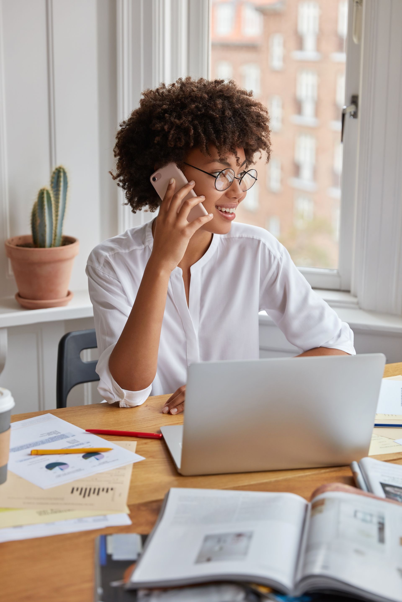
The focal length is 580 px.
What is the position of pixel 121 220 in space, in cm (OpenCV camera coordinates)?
(-33, -34, 243)

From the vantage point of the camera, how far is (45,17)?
2176mm

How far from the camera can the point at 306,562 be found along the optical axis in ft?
2.14

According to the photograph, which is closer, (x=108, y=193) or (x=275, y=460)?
(x=275, y=460)

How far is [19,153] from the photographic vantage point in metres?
2.21

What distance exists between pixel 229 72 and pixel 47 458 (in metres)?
1.98

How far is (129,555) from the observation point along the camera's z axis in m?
0.73

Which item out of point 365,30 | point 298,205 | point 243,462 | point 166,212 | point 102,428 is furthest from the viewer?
point 298,205

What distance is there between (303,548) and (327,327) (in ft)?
3.08

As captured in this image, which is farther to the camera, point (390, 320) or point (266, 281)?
point (390, 320)

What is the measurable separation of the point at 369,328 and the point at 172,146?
1089 millimetres

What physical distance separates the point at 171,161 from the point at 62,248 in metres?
0.78

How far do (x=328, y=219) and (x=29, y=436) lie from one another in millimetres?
1720

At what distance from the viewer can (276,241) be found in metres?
1.68

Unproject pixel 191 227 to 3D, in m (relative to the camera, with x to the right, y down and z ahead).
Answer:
(-0.02, -0.18, 1.43)

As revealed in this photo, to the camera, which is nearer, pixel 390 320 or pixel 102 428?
pixel 102 428

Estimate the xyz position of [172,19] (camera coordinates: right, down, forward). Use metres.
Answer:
(-0.11, -1.14, 2.34)

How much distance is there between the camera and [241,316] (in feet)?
5.42

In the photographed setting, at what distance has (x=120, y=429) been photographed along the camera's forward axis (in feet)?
3.77

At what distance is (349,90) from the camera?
2260 millimetres

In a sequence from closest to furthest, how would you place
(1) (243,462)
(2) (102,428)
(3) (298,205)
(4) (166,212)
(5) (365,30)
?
(1) (243,462), (2) (102,428), (4) (166,212), (5) (365,30), (3) (298,205)

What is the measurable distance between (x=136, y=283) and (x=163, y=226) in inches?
8.6

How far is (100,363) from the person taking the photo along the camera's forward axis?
1.37m
